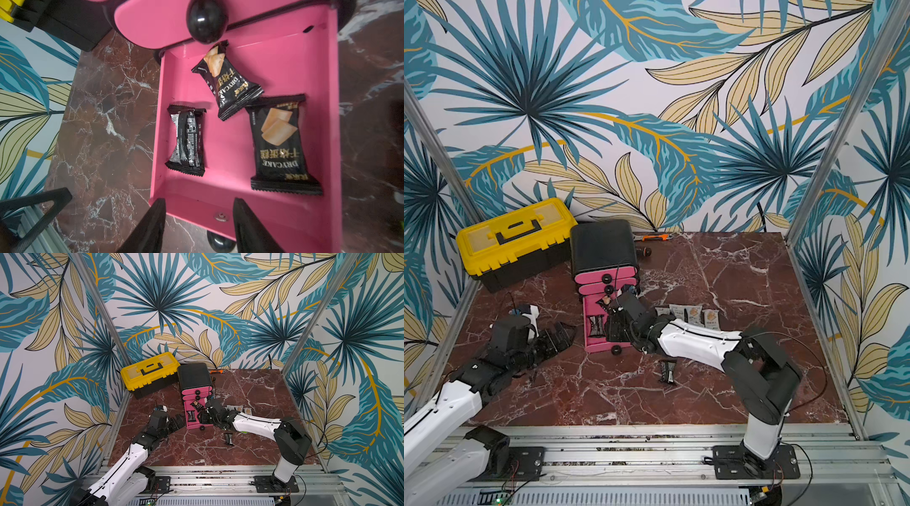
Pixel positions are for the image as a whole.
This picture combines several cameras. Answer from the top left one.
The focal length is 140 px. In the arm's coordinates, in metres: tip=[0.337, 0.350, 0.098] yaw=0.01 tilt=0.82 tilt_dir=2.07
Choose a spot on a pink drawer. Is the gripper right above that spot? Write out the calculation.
Pink drawer: pixel (229, 157)
Going straight down, the gripper lands at: (228, 188)
Error right in the image: about 0.003 m
Error up in the image: about 0.031 m
Image right, in the arm's axes = (cos(yaw), sin(yaw)) = (cos(0.01), sin(0.01)) = (1.000, 0.010)
Image up, in the arm's axes = (-sin(yaw), cos(yaw)) = (-0.010, 1.000)
Move = error right * image right + error up * image up = 0.003 * (1.000, 0.010) + 0.031 * (-0.010, 1.000) = (0.003, 0.031) m
New position = tip + move = (0.337, 0.350) + (0.003, 0.031) = (0.340, 0.381) m
Length of the move = sqrt(0.003^2 + 0.031^2) = 0.031 m
Lined up (within 0.02 m)? 0.031 >= 0.02, so no
